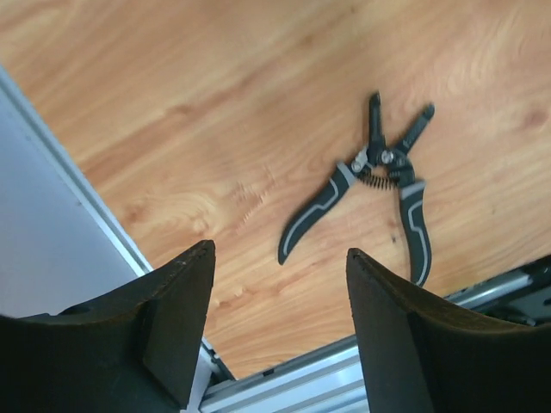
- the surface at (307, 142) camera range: 0.272 m.
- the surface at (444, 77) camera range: 0.247 m.
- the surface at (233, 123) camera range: 0.272 m.
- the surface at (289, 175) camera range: 0.282 m.
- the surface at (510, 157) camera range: 0.261 m.
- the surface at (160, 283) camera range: 0.095 m.
